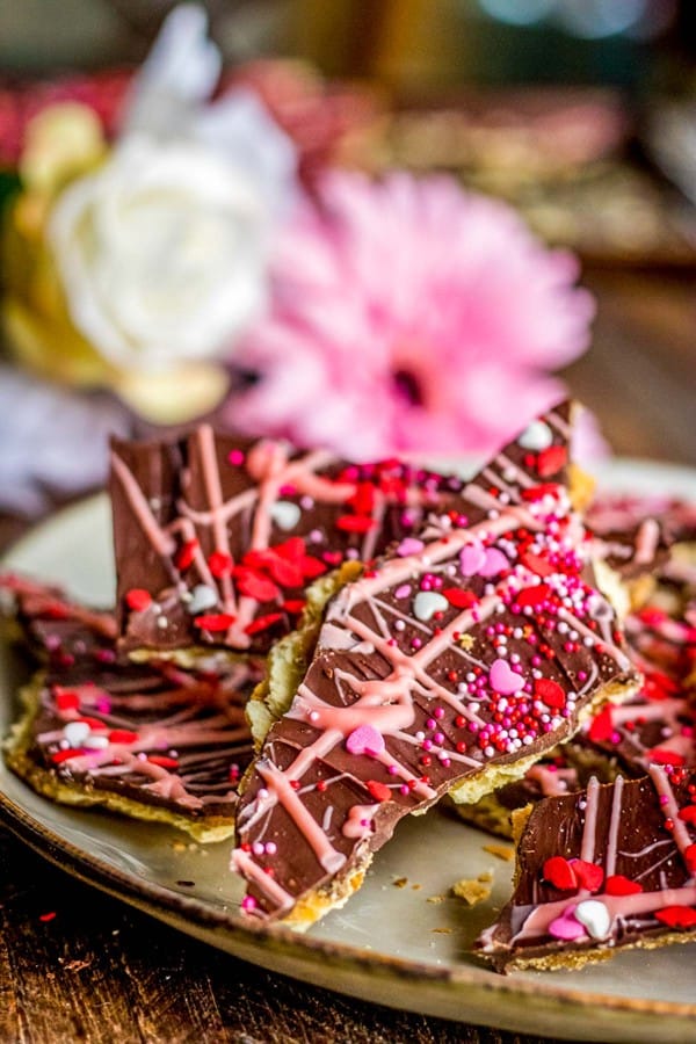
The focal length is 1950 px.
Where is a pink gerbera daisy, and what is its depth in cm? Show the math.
Pixel: (407, 320)
Edges: (237, 359), (585, 292)
Apparent span = sqrt((585 - 237)**2 + (359 - 292)**2) = 354 px
True span ~ 9.5 cm
Depth = focal length * true span / apparent span = 1950 * 9.5 / 354 = 52.3 cm
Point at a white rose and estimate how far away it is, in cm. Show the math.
Pixel: (161, 253)
Edges: (138, 369), (189, 139)
Apparent span = sqrt((189 - 138)**2 + (369 - 139)**2) = 236 px
True span ~ 6.2 cm
Depth = focal length * true span / apparent span = 1950 * 6.2 / 236 = 51.2 cm
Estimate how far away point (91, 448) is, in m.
0.55
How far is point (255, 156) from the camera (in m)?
0.54
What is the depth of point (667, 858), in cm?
36.4
